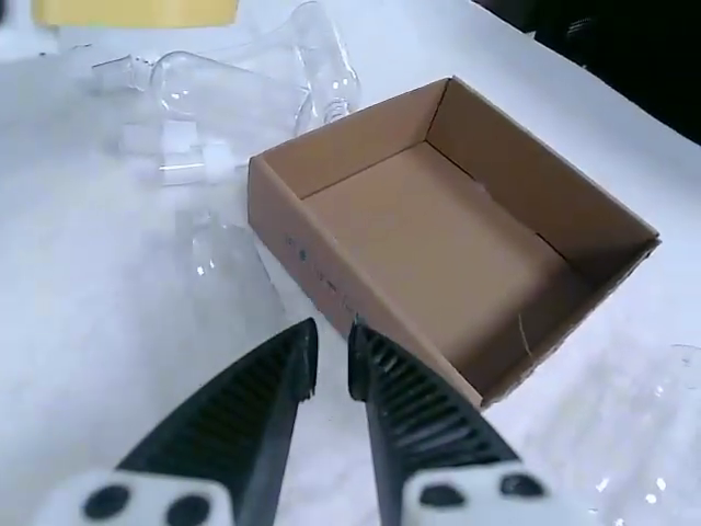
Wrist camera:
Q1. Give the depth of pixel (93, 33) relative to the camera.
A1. 35.1 centimetres, roughly.

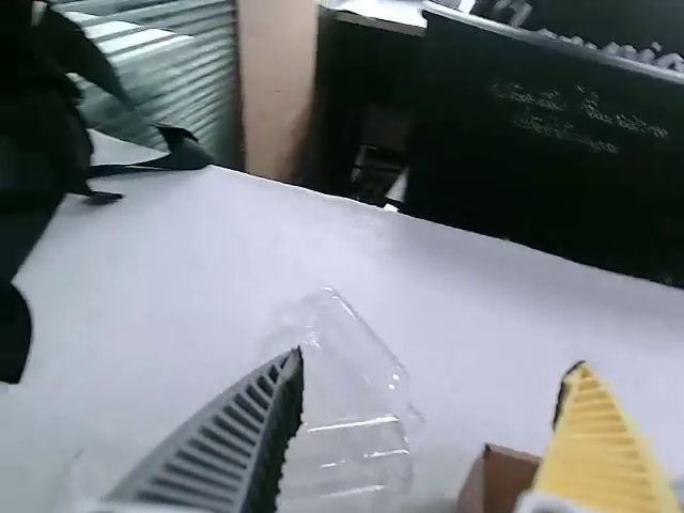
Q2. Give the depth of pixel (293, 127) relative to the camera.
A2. 119.4 centimetres, roughly.

